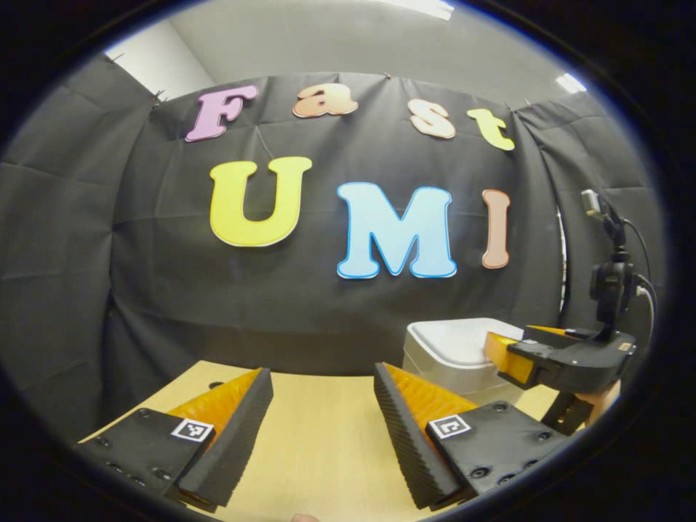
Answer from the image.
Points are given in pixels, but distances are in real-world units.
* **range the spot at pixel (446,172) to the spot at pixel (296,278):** 72 cm
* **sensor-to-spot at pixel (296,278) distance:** 70 cm
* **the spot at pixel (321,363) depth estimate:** 70 cm
